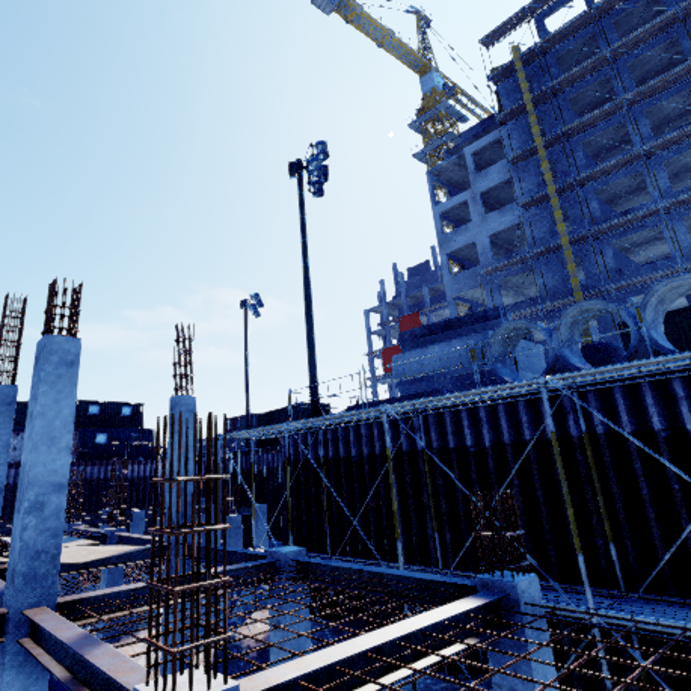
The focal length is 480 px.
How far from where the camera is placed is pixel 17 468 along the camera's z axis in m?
31.3

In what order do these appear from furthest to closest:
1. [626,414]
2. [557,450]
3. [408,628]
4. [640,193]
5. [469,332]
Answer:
[640,193]
[469,332]
[626,414]
[557,450]
[408,628]

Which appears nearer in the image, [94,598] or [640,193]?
[94,598]

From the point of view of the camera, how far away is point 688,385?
982cm

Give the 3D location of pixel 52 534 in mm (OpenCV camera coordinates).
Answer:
(-4588, 2922, 7362)

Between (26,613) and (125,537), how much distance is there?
1070cm

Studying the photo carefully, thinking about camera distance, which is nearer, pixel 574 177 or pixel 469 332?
pixel 469 332

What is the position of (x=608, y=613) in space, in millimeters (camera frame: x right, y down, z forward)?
(4232, 4313, 8842)

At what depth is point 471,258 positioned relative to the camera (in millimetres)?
45637

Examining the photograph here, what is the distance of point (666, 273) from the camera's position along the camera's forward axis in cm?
3059

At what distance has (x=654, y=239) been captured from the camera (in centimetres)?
3508

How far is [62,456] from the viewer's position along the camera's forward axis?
302 inches

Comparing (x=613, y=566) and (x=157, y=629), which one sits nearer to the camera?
(x=157, y=629)

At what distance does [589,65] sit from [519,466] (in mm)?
34525

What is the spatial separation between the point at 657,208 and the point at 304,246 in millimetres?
23896

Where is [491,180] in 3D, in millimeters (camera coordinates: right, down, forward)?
(11852, -13838, 40307)

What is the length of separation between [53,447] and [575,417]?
1023 cm

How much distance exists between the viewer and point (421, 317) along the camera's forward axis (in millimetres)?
74379

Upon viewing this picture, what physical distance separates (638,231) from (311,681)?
35328 millimetres

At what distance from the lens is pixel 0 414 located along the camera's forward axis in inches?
440

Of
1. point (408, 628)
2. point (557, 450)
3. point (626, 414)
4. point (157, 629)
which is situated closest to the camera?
point (157, 629)

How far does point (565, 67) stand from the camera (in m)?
39.4

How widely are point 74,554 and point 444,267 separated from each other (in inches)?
1426
